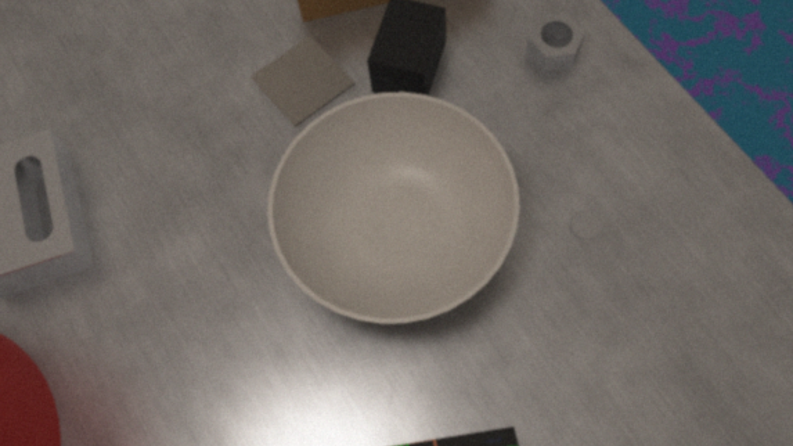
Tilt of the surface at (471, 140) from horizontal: 65 deg
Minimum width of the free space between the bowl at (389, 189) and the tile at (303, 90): 49 millimeters
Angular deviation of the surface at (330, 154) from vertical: 37 deg
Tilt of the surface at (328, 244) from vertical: 56 deg
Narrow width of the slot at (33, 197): 19 millimeters
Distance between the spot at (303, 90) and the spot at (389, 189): 108 millimeters
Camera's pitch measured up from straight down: 22 deg
